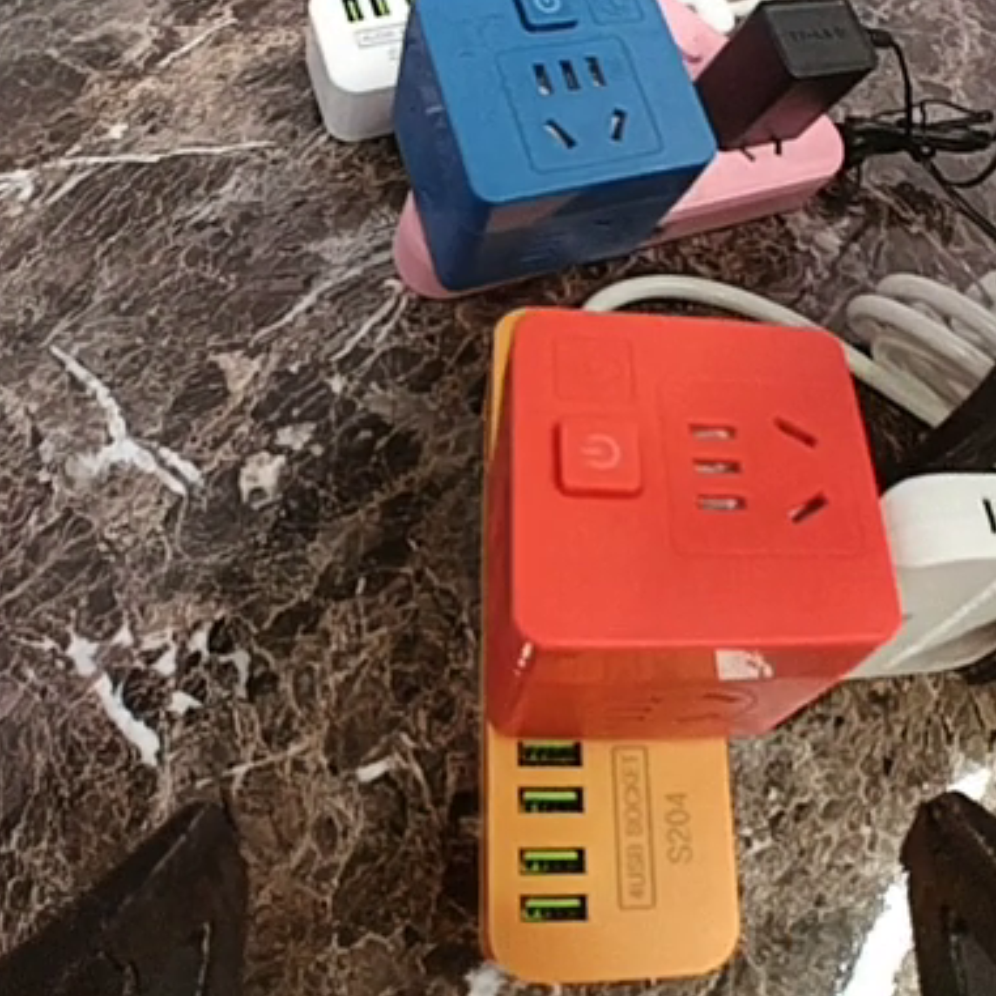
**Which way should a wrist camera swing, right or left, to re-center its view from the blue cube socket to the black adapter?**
right

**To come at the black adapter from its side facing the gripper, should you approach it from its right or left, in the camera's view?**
left

